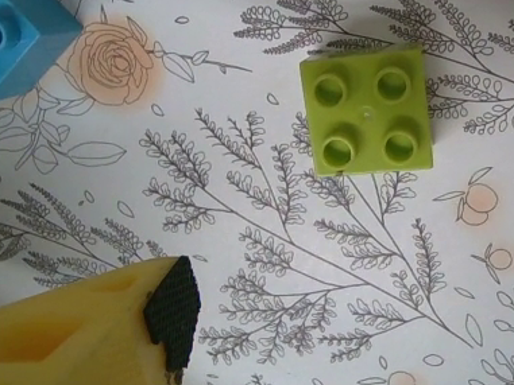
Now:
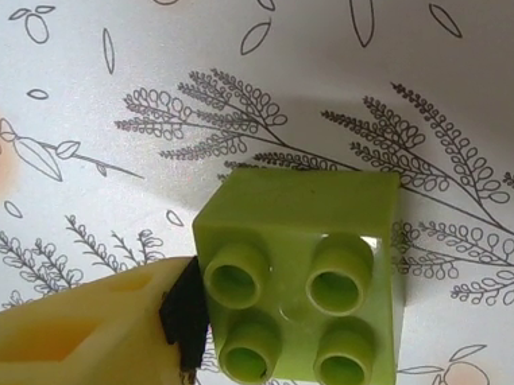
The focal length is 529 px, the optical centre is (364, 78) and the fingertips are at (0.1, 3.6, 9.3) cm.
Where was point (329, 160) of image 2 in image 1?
[376, 40]
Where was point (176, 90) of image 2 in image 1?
[275, 5]
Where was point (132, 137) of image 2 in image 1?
[245, 42]
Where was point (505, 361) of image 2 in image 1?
[506, 178]
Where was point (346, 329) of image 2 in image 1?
[399, 123]
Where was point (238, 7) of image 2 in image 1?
out of view
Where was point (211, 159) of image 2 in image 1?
[298, 50]
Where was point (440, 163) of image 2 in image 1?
[447, 32]
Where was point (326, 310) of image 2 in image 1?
[386, 100]
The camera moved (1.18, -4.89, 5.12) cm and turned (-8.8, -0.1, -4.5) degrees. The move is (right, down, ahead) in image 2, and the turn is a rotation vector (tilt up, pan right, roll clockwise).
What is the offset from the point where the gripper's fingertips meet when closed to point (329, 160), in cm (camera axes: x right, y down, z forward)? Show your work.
Match in image 1: (376, 40)
Lens distortion: small
With the camera's turn undone = (376, 40) rotated by (8.8, 0.1, 4.5) degrees = (383, -42)
Shift in y = -42 − 160 = -202 px
Pixels from centre = -42 − 78 = -120 px
Depth = (focal length × move down − pixels from centre × move ahead) / shift = (529 × (-4.89) − (-120) × 5.12) / (-202) = (-2586.81 − (-614.4)) / (-202) = -1972.41 / (-202) = 9.8 cm
Right of the camera = (x − centre x) × depth / focal length = (329 − 364) × 9.8 / 529 = -0.6 cm
Down from the camera = (y − centre y) × depth / focal length = (160 − 78) × 9.8 / 529 = 1.5 cm
From the fingertips = (right, down, depth) − fingertips = (-0.6, 1.5, 9.8) − (0.1, 3.6, 9.3) = (-0.7, -2.1, 0.5) cm
Between the fingers? maybe
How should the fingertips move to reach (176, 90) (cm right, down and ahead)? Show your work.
Match in image 1: (275, 5)
Lens distortion: small
With the camera's turn undone = (275, 5) rotated by (8.8, 0.1, 4.5) degrees = (282, -87)
Shift in y = -87 − 90 = -177 px
Pixels from centre = -87 − 78 = -165 px
Depth = (focal length × move down − pixels from centre × move ahead) / shift = (529 × (-4.89) − (-165) × 5.12) / (-177) = (-2586.81 − (-844.8)) / (-177) = -1742.01 / (-177) = 9.8 cm
Right of the camera = (x − centre x) × depth / focal length = (176 − 364) × 9.8 / 529 = -3.5 cm
Down from the camera = (y − centre y) × depth / focal length = (90 − 78) × 9.8 / 529 = 0.2 cm
From the fingertips = (right, down, depth) − fingertips = (-3.5, 0.2, 9.8) − (0.1, 3.6, 9.3) = (-3.6, -3.4, 0.5) cm
Between the fingers? no
